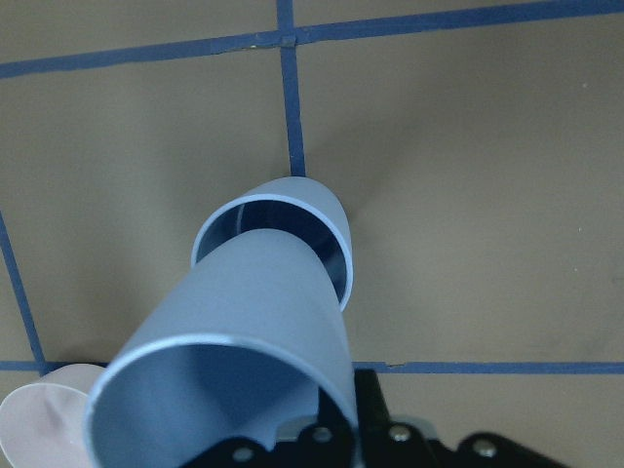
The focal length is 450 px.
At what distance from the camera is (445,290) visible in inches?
12.43

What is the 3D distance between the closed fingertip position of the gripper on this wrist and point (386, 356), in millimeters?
186

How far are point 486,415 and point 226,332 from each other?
0.30m

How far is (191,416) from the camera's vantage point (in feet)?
0.55

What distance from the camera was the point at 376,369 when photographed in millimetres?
343

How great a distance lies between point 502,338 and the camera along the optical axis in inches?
12.65

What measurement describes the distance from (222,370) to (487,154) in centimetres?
20.5

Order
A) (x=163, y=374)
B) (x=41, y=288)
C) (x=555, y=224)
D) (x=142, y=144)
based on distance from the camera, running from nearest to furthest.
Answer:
(x=163, y=374)
(x=555, y=224)
(x=142, y=144)
(x=41, y=288)

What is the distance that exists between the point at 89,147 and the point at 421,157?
9.03 inches

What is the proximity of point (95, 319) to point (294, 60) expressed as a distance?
255mm

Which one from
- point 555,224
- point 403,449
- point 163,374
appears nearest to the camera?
point 403,449

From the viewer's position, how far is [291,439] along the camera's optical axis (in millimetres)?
114

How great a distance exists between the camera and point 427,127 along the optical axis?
0.28 meters

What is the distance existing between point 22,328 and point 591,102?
45.0cm

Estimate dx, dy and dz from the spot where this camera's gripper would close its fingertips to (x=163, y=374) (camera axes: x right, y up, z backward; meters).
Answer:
(-0.065, 0.008, -0.001)

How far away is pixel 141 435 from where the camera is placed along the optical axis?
14.5 centimetres

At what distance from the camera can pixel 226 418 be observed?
0.18 metres

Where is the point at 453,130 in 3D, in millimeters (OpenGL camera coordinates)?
(87, 65, -282)

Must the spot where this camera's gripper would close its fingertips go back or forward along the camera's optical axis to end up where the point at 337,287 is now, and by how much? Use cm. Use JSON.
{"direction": "forward", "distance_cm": 7.0}

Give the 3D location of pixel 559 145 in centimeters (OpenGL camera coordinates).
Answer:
(15.0, 5.4, -27.7)

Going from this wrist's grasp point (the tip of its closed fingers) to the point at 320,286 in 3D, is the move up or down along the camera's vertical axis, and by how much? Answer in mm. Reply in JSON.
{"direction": "up", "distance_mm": 38}

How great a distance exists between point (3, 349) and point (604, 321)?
1.555 feet

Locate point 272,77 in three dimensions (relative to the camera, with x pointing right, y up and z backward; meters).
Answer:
(-0.026, 0.099, -0.287)

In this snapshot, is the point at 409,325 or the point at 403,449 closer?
the point at 403,449

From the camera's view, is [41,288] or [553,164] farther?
[41,288]

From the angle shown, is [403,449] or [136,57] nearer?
[403,449]

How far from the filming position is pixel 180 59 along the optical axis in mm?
292
